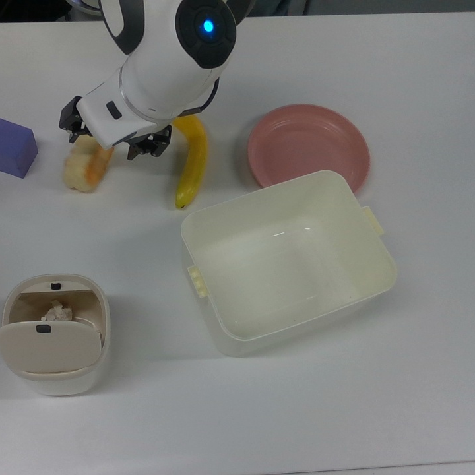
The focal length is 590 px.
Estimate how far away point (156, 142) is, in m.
0.816
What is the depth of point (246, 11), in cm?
66.1
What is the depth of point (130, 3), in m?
0.595
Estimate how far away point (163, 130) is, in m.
0.809
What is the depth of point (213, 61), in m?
0.573
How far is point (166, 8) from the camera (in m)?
0.565
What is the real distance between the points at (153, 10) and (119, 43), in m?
0.065
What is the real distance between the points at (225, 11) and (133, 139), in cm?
22.7
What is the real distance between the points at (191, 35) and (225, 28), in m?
0.040
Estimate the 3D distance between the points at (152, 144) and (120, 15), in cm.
26.9
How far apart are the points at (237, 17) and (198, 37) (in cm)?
12.9
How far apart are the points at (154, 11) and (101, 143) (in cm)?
16.2
